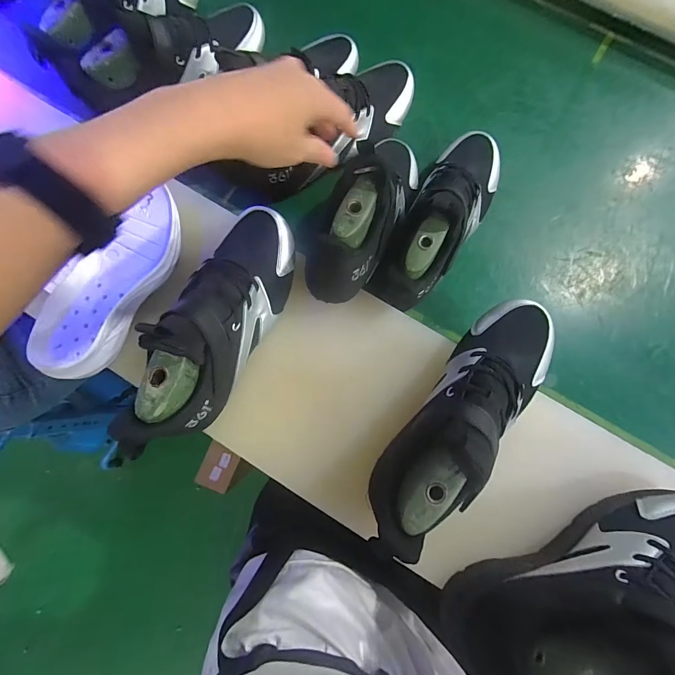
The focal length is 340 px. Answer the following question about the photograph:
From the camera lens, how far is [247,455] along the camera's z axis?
38.0 cm

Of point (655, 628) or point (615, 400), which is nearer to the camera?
point (655, 628)

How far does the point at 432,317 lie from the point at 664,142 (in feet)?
1.412

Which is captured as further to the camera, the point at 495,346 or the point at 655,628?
the point at 495,346

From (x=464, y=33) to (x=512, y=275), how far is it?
1.265 feet

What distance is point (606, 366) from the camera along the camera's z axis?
439 mm

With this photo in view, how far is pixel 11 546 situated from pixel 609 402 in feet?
5.128

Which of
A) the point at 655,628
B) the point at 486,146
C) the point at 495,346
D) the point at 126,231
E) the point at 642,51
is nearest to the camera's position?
the point at 655,628

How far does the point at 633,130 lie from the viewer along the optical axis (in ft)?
1.625

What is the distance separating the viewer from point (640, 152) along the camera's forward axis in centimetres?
48.6

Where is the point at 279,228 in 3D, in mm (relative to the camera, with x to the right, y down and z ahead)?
(-64, -121, 380)

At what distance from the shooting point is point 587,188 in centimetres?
47.6

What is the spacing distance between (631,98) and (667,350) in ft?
1.224

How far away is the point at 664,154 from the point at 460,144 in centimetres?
30.6

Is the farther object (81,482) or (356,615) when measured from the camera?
(81,482)

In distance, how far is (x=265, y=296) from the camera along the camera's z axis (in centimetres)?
37.1

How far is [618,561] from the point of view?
28.7cm

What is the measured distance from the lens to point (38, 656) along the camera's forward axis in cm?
101.0

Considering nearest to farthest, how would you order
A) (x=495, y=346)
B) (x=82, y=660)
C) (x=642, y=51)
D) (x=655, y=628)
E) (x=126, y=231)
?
(x=655, y=628), (x=495, y=346), (x=126, y=231), (x=642, y=51), (x=82, y=660)

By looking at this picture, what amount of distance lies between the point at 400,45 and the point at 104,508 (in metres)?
1.505

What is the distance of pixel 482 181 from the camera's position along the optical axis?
0.446 meters

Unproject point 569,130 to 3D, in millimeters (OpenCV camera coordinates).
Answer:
(332, -296, 491)

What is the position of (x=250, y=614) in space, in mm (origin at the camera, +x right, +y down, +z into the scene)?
(-98, 313, 388)
